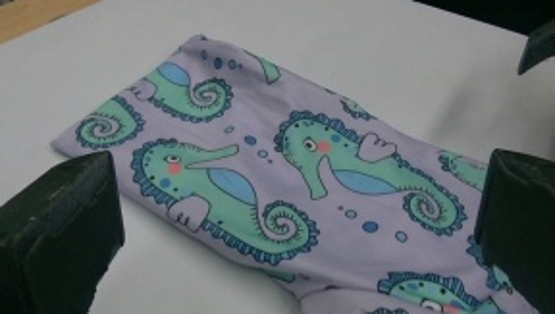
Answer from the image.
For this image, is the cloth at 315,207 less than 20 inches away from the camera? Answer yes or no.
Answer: yes
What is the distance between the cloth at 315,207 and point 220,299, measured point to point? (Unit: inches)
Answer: 2.9 inches
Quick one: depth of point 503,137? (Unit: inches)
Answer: 12.8 inches
